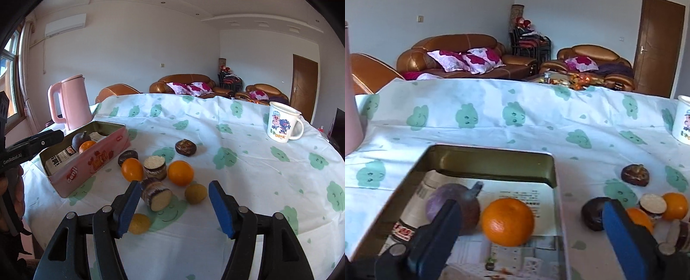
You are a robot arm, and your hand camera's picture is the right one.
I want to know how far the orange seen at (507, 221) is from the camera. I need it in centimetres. 18.0 centimetres.
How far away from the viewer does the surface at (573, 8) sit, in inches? 152.2 inches.
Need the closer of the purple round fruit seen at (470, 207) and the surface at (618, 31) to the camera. The purple round fruit seen at (470, 207).
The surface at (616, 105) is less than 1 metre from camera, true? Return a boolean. True
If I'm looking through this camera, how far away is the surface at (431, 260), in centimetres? 7.1 centimetres.
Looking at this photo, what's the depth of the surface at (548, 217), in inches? 8.9 inches.
